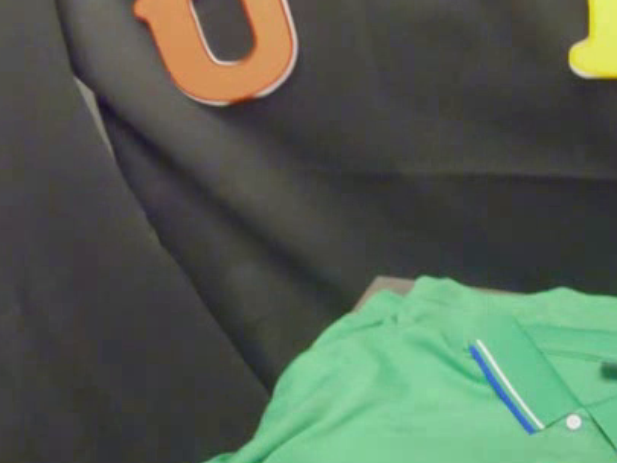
In this picture, how far from the camera is pixel <238, 411>, in centimeters? Number only.
114.1

Say which is more distant from the camera: pixel <352, 258> or pixel <532, 396>.
pixel <352, 258>

Which is more close to camera, pixel <610, 153> or pixel <197, 265>?
pixel <610, 153>

Which one is closer to the lens, pixel <326, 241> or pixel <465, 81>, in this image?
pixel <465, 81>

